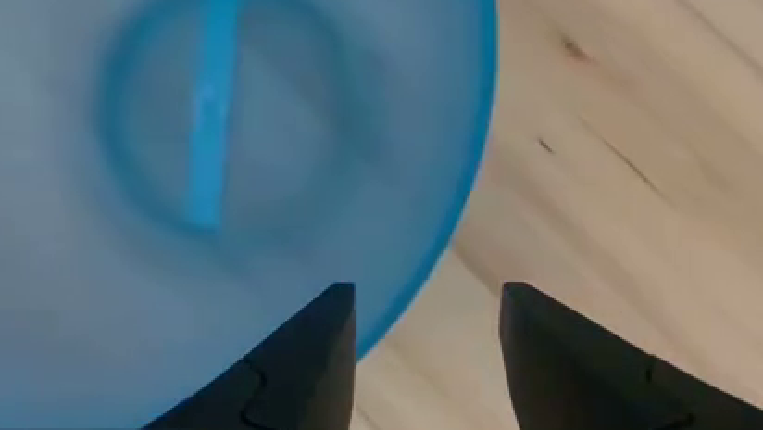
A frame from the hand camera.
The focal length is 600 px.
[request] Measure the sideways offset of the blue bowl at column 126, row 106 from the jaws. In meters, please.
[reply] 0.098 m to the left
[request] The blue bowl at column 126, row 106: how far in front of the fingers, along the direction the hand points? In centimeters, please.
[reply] 10.6 cm
